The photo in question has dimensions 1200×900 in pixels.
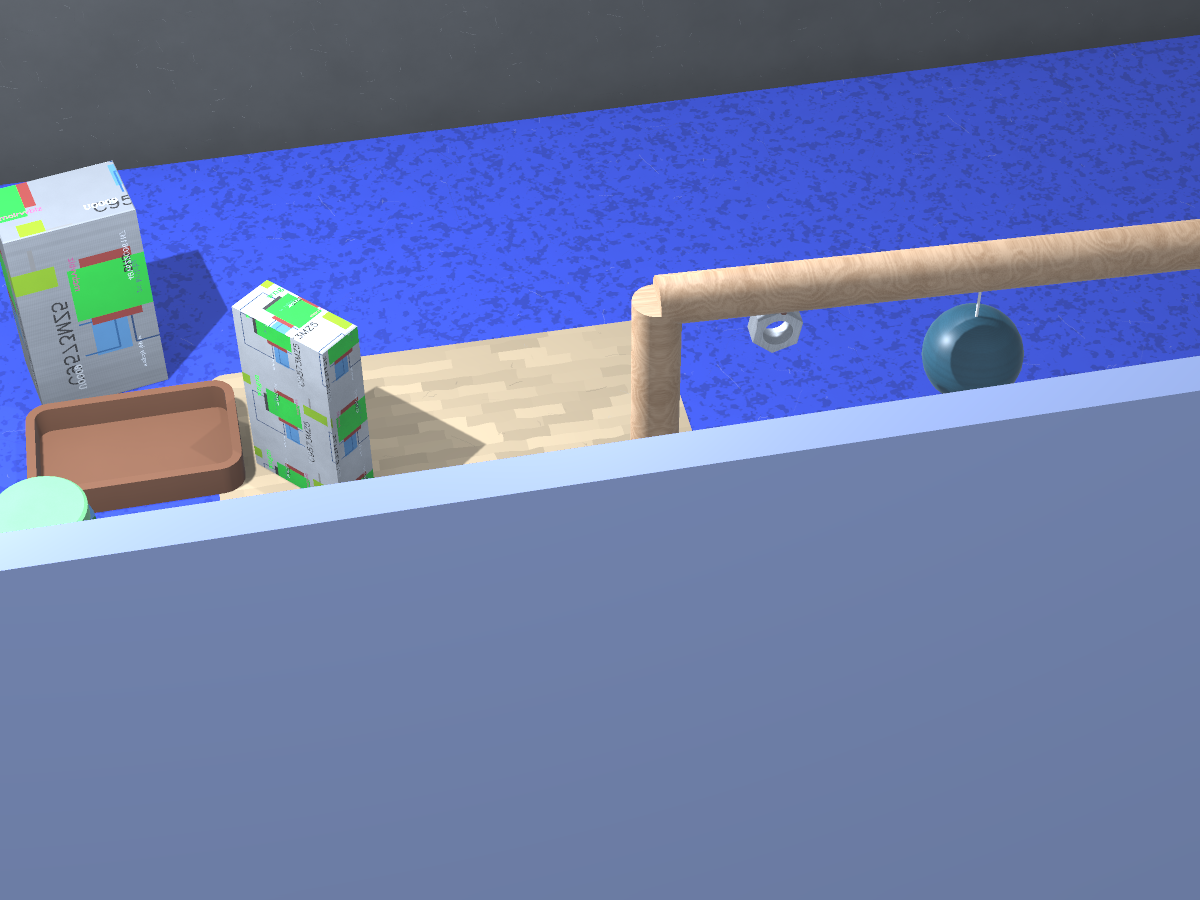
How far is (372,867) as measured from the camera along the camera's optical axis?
0.99 meters

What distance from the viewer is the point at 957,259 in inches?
45.64

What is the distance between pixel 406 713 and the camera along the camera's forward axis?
0.92m

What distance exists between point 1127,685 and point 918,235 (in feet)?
2.93

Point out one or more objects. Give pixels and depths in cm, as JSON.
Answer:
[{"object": "nut", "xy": [778, 334], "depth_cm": 119.5}]

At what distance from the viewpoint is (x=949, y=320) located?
1.20m

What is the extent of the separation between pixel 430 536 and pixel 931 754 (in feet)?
0.98

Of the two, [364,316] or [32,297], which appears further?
[364,316]

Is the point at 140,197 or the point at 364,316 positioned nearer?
the point at 364,316

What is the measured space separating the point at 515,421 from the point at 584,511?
0.84m

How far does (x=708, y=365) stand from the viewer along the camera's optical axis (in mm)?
1734

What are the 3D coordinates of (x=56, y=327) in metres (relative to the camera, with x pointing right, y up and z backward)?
(-0.413, 0.093, -1.646)

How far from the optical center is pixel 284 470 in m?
1.63

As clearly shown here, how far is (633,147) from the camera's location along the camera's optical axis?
6.383ft

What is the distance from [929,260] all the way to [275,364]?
0.57 metres

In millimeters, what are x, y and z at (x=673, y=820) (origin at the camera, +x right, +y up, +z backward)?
(34, -173, -1010)

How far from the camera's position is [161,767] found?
908 millimetres

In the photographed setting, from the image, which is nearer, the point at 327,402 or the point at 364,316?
the point at 327,402
